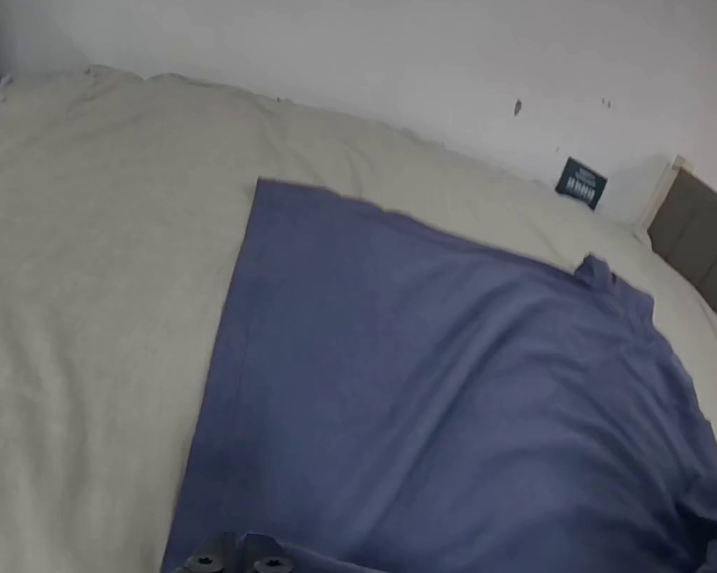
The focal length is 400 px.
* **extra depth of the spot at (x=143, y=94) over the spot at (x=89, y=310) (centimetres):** 48.2
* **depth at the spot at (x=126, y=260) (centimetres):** 27.5
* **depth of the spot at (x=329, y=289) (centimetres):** 32.3
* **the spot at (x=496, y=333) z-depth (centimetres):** 36.0
